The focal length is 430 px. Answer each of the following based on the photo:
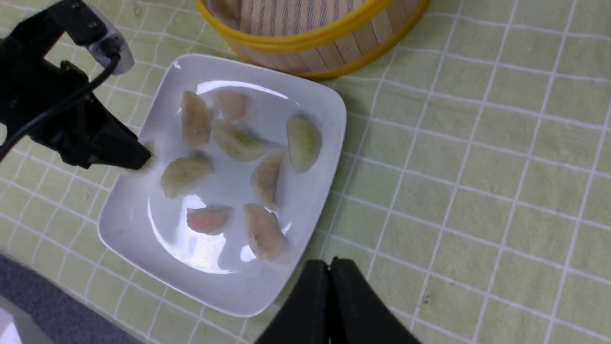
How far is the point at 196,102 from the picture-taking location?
18.65 inches

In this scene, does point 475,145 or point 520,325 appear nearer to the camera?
point 520,325

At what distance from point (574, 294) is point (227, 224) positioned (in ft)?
1.013

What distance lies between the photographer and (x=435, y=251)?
1.224 feet

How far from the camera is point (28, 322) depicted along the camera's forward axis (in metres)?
0.521

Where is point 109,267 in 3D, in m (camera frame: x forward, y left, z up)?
(0.490, 0.231, -0.098)

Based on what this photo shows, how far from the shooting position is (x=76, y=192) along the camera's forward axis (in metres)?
0.538

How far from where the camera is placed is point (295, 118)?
1.438 feet

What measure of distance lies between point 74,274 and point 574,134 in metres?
0.535

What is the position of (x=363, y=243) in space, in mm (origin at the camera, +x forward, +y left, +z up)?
(396, -44, -58)

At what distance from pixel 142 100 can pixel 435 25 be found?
0.362 meters

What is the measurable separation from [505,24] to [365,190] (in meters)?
0.202

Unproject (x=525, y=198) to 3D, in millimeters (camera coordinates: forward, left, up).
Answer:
(360, -174, -15)

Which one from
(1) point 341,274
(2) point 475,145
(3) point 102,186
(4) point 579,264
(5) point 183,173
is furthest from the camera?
(3) point 102,186

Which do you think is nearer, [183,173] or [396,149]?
[396,149]

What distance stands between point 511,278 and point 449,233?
5.8cm

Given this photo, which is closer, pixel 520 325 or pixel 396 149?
pixel 520 325

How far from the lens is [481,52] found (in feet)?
1.335

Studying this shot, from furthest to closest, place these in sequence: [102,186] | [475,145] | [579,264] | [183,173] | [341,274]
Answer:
1. [102,186]
2. [183,173]
3. [475,145]
4. [579,264]
5. [341,274]

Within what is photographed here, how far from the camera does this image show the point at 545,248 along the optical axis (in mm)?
344

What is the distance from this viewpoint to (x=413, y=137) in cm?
40.7

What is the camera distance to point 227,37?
1.443ft

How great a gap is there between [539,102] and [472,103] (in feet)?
0.178
